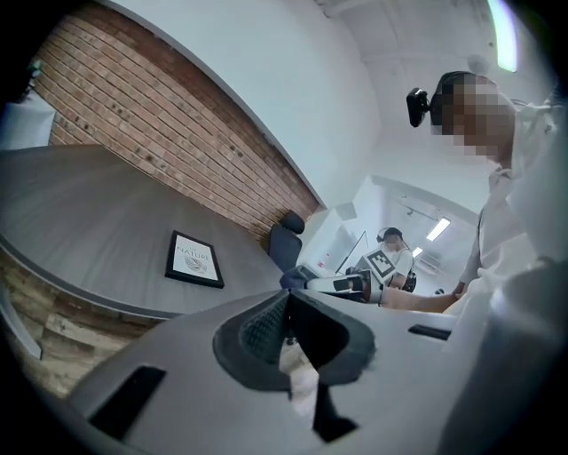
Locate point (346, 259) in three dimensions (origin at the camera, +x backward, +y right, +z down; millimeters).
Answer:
(-2250, 1074, 616)

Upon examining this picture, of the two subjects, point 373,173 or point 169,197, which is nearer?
point 169,197

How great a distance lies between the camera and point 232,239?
0.689 metres

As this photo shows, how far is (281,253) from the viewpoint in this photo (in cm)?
121.6

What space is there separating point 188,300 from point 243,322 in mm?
256

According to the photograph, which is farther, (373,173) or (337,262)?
(337,262)

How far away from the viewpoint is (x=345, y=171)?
56.32 inches

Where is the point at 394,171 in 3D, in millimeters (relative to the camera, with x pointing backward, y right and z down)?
(-1277, 1279, -647)

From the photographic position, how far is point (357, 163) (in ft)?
4.946

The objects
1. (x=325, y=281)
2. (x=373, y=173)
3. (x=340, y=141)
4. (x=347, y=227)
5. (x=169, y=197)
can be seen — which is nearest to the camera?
(x=325, y=281)

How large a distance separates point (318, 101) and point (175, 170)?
1158mm

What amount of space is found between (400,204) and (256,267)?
381.0cm

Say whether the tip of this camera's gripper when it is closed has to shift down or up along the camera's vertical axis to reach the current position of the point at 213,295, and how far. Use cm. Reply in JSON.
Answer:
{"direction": "down", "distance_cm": 11.4}

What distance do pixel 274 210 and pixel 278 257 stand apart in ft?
1.431

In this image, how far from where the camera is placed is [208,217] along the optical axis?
723 millimetres

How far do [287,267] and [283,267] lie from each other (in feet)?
0.238

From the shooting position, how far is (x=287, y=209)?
134.6 centimetres

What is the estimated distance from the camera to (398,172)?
1.236 meters

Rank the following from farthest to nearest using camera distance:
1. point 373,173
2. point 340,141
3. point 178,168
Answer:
1. point 373,173
2. point 340,141
3. point 178,168

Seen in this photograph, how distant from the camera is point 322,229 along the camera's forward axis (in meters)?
1.551

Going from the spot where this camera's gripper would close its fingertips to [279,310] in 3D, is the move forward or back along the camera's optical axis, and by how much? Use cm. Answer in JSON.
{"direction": "back", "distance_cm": 2.1}

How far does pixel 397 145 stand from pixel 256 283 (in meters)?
2.251

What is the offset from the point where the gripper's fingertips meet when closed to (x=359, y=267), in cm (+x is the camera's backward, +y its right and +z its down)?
(-13.3, 13.8, 3.1)

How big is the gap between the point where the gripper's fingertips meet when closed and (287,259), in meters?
1.207

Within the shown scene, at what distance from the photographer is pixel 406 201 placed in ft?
8.349

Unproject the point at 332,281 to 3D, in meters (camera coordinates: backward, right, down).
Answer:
(-0.222, 0.081, 0.099)
